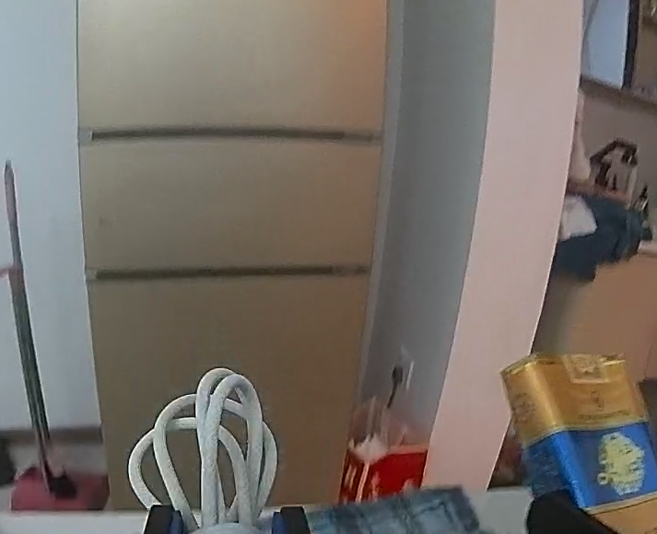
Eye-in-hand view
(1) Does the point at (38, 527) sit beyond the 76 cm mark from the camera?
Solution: no
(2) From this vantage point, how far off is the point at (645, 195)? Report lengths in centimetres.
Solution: That's 180.0 cm.
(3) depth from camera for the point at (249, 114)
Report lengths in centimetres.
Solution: Around 91.5 cm.
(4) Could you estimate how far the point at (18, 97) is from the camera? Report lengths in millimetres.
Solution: It's about 1221 mm away.
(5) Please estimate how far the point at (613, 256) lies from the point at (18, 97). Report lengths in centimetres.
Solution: About 148.1 cm, straight-line.
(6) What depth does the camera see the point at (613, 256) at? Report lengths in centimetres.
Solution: Around 124.5 cm.
